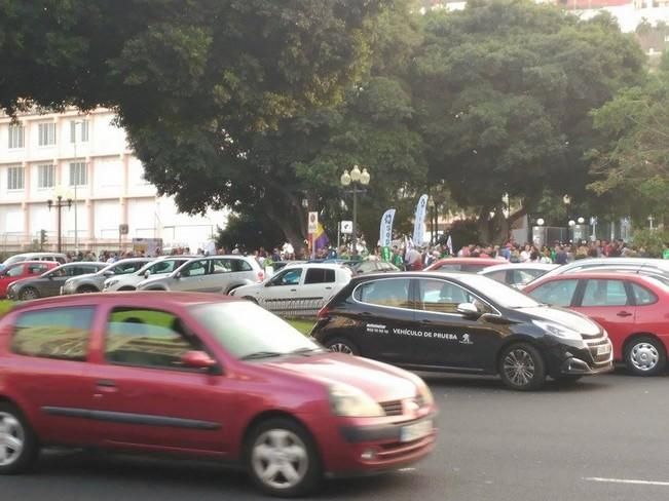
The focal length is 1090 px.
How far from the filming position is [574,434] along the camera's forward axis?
10.6 metres

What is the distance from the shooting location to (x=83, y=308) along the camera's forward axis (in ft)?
28.5

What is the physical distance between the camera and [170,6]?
18.6m

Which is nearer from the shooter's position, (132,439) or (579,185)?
(132,439)

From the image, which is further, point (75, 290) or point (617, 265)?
point (75, 290)

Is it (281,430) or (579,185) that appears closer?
(281,430)

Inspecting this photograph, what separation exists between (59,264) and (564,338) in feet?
106

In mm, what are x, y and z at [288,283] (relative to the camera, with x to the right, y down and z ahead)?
(-1193, 861, 28000)

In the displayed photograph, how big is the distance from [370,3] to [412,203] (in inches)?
1502

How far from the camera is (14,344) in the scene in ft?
28.8

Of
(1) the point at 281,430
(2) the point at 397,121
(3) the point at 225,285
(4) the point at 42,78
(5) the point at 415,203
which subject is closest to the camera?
(1) the point at 281,430

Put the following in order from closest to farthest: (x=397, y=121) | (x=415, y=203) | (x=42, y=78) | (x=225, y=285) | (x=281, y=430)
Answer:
(x=281, y=430)
(x=42, y=78)
(x=225, y=285)
(x=397, y=121)
(x=415, y=203)

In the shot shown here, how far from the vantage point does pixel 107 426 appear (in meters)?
8.23

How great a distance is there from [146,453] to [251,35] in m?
12.7

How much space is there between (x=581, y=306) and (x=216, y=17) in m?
8.13

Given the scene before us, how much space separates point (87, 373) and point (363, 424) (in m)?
2.26

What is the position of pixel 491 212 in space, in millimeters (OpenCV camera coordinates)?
(8540, -2093, 58969)

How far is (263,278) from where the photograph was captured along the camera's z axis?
109ft

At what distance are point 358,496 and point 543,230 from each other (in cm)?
5689

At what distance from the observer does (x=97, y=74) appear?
19.4 meters

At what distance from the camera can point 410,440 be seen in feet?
25.7

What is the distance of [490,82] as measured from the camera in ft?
167

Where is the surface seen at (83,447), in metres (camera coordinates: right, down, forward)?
(-1.95, 1.53, 8.42)
